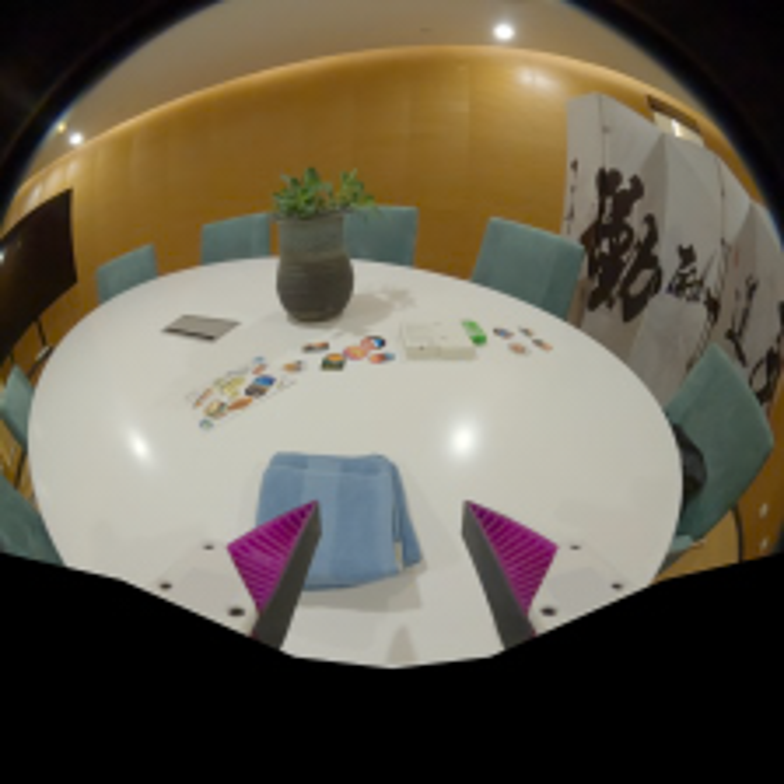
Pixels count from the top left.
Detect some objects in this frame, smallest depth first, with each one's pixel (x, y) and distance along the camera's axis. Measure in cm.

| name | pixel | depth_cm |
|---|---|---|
| folded blue cloth | [362, 505] | 34.5 |
| green plant | [306, 197] | 53.7 |
| sticker sheet | [253, 383] | 56.5 |
| dark gray vase | [313, 267] | 65.3 |
| round colorful sticker | [372, 344] | 68.1 |
| green plastic object | [470, 327] | 71.9 |
| gray notebook | [187, 327] | 76.5 |
| teal chair | [540, 267] | 114.0 |
| teal chair | [372, 232] | 148.8 |
| teal chair | [243, 236] | 148.9 |

